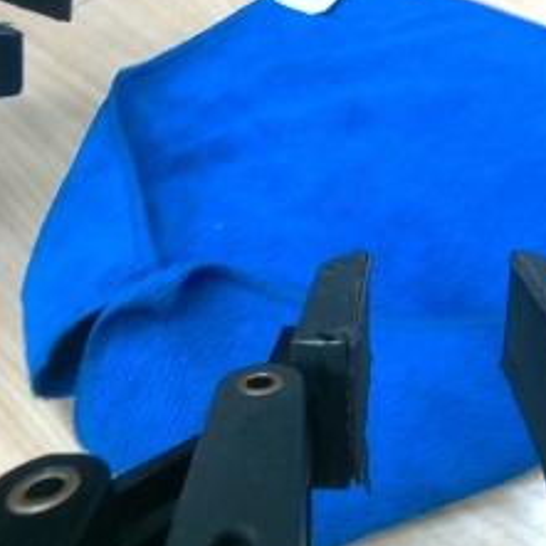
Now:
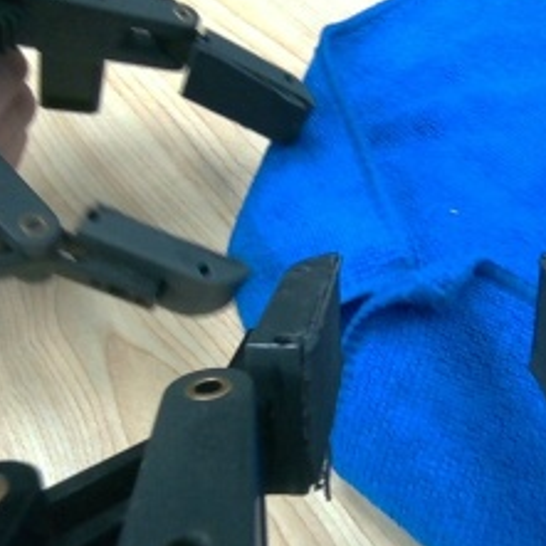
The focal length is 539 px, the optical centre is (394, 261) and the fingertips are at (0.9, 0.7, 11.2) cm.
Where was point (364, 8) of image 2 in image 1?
[167, 49]
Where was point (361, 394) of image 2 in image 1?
[107, 391]
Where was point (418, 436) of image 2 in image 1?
[155, 420]
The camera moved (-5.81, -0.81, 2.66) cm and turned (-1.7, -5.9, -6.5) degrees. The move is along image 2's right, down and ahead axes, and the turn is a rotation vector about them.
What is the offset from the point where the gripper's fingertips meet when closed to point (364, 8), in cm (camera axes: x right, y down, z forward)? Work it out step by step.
Match in image 1: (167, 49)
Lens distortion: small
Corrected for the turn = (167, 49) rotated by (1.7, 5.9, 6.5) degrees = (253, 17)
Parallax in x = 253 - 364 = -111 px
Pixels from centre = 253 - 394 = -141 px
Depth = (focal length · move right - pixels from centre · move ahead) / parallax = (539 · (-5.81) - (-141) · 2.66) / (-111) = (-3131.59 - (-375.06)) / (-111) = -2756.53 / (-111) = 24.8 cm
Right of the camera = (x - centre x) · depth / focal length = (364 - 394) · 24.8 / 539 = -1.4 cm
Down from the camera = (y - centre y) · depth / focal length = (8 - 261) · 24.8 / 539 = -11.6 cm
Offset = (right, down, depth) - fingertips = (-1.4, -11.6, 24.8) - (0.9, 0.7, 11.2) = (-2.3, -12.3, 13.6) cm
Is that point where the fingertips would close? no
